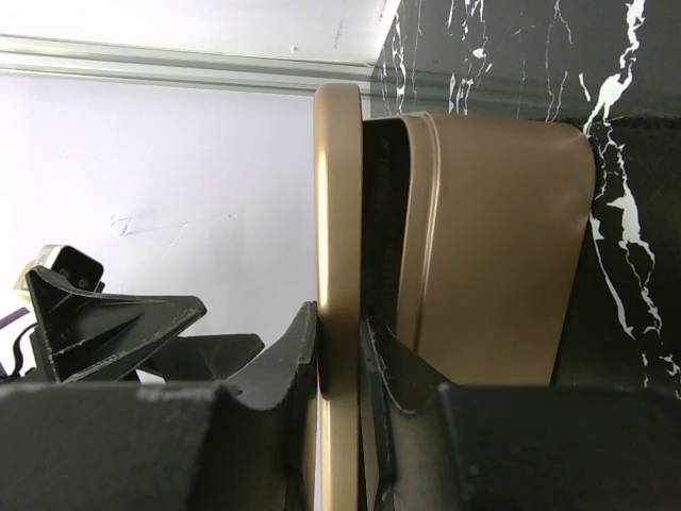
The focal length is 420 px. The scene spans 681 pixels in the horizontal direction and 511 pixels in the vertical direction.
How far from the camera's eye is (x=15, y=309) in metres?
0.447

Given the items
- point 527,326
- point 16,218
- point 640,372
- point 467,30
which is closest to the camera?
point 640,372

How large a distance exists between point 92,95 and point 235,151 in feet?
0.572

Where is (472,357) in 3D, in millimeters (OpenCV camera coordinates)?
(43, 32, 139)

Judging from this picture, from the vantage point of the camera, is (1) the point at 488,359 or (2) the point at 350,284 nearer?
(2) the point at 350,284

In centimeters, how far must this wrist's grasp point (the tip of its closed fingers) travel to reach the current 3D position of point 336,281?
3.6

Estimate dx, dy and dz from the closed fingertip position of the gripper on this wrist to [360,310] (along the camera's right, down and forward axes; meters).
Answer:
(0.006, -0.004, -0.023)

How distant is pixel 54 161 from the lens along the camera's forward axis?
0.465m

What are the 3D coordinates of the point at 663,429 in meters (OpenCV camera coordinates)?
(0.024, 0.013, 0.031)

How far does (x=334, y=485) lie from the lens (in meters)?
0.134

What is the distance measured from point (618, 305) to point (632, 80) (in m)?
0.064

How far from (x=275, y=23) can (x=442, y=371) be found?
42.3 cm

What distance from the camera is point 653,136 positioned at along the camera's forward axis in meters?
0.109

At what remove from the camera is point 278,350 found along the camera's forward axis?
0.099 meters

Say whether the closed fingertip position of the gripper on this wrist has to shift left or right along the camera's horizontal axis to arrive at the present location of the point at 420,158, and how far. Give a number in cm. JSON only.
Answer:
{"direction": "right", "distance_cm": 2.4}

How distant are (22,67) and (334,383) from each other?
1.806ft

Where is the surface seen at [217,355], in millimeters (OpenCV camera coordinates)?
(-94, 70, 306)

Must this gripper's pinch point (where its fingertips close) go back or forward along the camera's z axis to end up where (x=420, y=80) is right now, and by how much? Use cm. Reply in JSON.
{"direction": "forward", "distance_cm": 15.0}

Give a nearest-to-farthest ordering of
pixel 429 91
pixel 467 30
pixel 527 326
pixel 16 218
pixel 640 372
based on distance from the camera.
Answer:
pixel 640 372, pixel 527 326, pixel 467 30, pixel 429 91, pixel 16 218

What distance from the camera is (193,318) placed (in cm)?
23.3

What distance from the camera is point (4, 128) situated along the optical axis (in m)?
0.460

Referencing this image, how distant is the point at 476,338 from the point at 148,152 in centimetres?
46.2

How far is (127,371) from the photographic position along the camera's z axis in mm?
228

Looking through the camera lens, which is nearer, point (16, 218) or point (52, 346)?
point (52, 346)

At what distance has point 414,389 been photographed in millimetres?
75

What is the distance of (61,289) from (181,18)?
0.317 metres
